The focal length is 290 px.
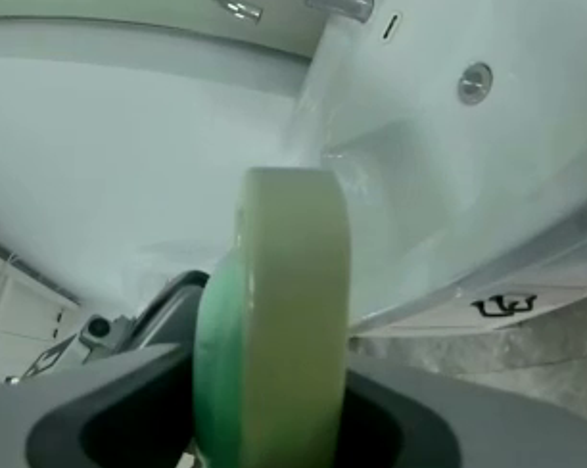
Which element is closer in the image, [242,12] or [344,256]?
[344,256]

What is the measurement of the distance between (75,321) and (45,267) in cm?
179.6

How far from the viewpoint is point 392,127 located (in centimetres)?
55.4

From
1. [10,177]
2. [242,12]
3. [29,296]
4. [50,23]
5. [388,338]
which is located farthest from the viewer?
[29,296]

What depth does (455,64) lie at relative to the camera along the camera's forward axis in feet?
1.349

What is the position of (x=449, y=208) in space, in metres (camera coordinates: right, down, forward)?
(0.245, -0.036, 0.441)

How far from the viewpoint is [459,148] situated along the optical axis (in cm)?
42.4

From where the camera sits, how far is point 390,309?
0.996 feet

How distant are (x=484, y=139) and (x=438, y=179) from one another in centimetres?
10.1

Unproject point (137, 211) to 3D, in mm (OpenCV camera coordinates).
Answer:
(-685, -88, 1153)

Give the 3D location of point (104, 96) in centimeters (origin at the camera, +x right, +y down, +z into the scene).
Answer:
(-47.2, -34.7, 58.3)

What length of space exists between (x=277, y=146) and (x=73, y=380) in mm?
794

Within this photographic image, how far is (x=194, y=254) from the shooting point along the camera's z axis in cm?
159.4

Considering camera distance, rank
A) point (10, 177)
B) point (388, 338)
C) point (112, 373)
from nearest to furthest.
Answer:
point (112, 373) < point (10, 177) < point (388, 338)

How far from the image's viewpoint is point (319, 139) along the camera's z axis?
0.629 m

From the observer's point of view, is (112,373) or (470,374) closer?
(112,373)

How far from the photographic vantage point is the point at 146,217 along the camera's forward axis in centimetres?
119.4

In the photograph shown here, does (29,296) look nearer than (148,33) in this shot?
No

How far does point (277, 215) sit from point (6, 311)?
372.5cm

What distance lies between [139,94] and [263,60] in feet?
1.082

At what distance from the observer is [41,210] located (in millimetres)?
1149

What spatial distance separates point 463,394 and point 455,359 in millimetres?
1239

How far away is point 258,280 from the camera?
0.071 m
